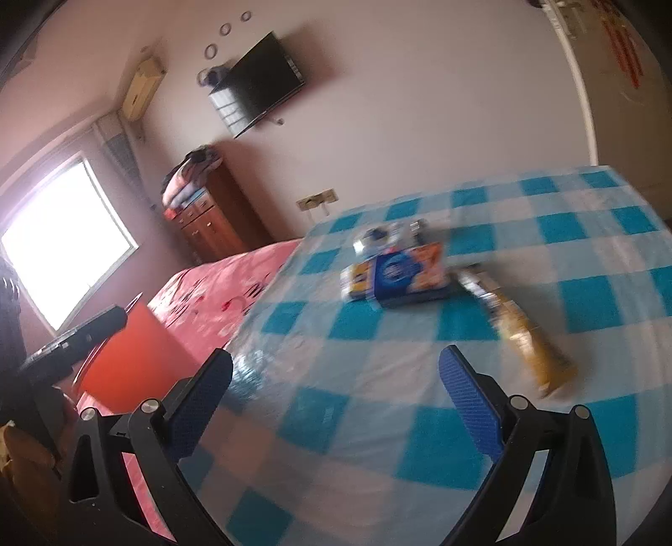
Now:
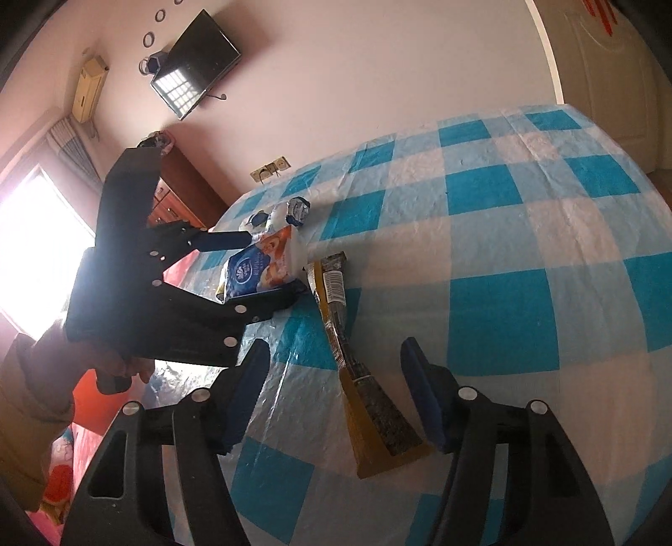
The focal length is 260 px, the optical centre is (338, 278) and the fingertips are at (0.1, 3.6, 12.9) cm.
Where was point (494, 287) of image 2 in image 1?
[582, 285]
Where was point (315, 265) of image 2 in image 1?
[469, 268]
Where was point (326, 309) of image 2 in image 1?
[502, 295]
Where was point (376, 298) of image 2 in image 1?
[514, 293]
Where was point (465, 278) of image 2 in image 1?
[565, 280]
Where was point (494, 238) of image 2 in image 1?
[576, 258]
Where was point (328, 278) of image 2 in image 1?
[486, 276]
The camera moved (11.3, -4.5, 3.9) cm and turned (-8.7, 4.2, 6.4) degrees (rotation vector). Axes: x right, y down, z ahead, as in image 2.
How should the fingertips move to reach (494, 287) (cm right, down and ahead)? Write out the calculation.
Same point in image 1: (582, 285)
Lens distortion: too large to triangulate
Depth by eye ≈ 12.0 cm
Right of the camera ≈ 8.3 cm
Down from the camera ≈ 0.5 cm
From the fingertips = (right, down, depth) - fingertips = (8.3, 0.5, 12.0) - (0.1, 3.6, 12.9) = (8.2, -3.1, -0.9) cm
If I closed now, would that point be between the fingertips? no
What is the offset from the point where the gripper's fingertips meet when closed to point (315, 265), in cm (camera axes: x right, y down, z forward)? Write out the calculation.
Same point in image 1: (469, 268)
Lens distortion: too large to triangulate
Depth by eye ≈ 17.6 cm
Right of the camera = (x - centre x) * depth / focal length = (315 - 338) * 17.6 / 260 = -1.6 cm
Down from the camera = (y - centre y) * depth / focal length = (265 - 278) * 17.6 / 260 = -0.9 cm
From the fingertips = (right, down, depth) - fingertips = (-1.6, -0.9, 17.6) - (0.1, 3.6, 12.9) = (-1.7, -4.5, 4.7) cm
If I closed now, would that point be between the fingertips? no
